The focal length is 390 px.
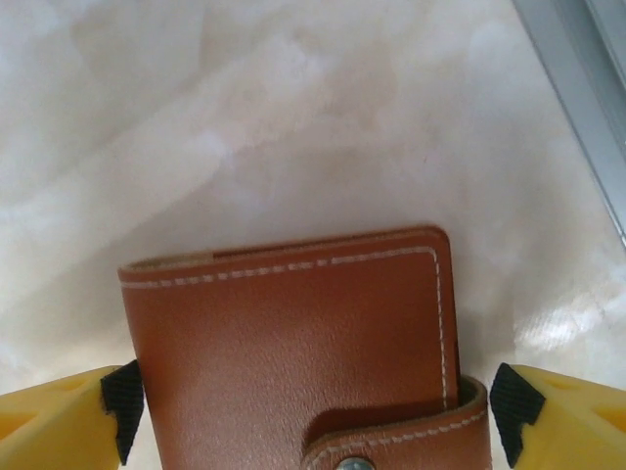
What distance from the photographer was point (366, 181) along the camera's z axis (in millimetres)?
95

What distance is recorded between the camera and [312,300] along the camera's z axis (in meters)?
0.086

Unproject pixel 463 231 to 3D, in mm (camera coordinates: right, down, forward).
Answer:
(38, -2, 97)

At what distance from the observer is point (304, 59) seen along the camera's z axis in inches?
3.54

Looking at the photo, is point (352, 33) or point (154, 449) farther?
point (154, 449)

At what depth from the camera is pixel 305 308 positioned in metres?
0.086

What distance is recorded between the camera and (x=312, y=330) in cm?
8.7

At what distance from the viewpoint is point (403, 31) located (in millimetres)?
88

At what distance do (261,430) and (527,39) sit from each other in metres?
0.111

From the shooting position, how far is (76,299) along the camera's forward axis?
102 mm

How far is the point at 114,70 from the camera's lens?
0.299 ft

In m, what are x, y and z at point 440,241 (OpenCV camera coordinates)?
(0.029, 0.000, 0.086)

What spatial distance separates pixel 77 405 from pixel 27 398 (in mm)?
10

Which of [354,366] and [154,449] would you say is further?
[154,449]

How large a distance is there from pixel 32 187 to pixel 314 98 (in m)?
0.075

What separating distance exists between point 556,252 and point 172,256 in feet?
0.322

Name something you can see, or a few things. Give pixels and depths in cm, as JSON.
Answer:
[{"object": "card holder", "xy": [293, 361], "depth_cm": 8.8}, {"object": "table", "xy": [245, 117], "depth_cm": 9.3}]
